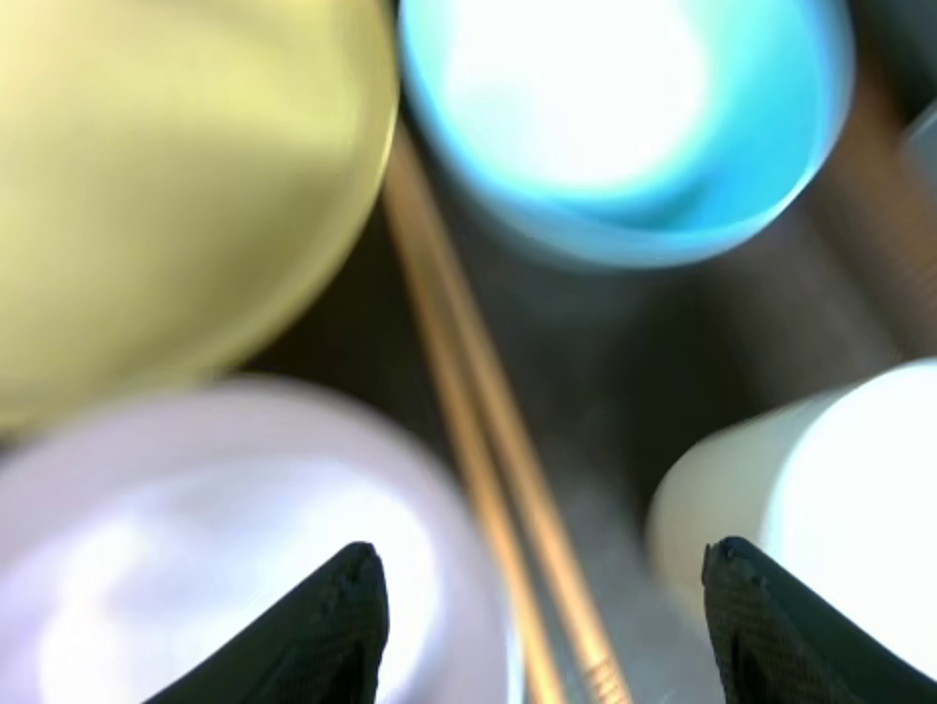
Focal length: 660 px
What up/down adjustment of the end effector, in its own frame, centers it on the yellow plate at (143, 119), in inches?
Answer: up 1.9
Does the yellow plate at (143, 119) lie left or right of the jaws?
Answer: left
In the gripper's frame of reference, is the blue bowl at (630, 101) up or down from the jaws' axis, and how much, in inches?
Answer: up 1.9
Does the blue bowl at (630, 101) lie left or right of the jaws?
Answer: right
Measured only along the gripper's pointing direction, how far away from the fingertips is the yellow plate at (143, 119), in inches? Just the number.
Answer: 4.8
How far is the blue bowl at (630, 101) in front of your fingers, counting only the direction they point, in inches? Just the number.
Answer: 6.3
